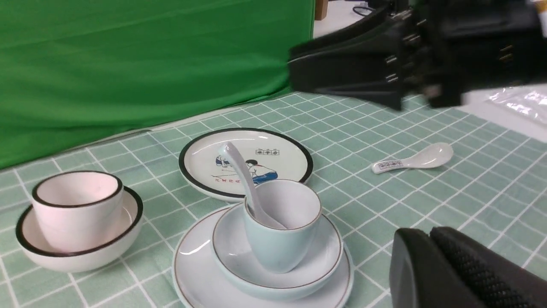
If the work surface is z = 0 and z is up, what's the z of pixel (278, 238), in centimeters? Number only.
7.9
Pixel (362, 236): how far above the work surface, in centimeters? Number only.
0.0
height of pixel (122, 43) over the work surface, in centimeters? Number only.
13.8
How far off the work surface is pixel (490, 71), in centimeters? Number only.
25.0
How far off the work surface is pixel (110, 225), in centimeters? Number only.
5.5
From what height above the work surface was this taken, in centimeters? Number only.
31.6
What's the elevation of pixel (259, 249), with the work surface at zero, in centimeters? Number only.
5.6
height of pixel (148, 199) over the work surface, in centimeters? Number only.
0.0
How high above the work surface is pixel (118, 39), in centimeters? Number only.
14.5
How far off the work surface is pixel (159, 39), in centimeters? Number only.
13.8
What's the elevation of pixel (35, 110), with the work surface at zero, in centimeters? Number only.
6.6
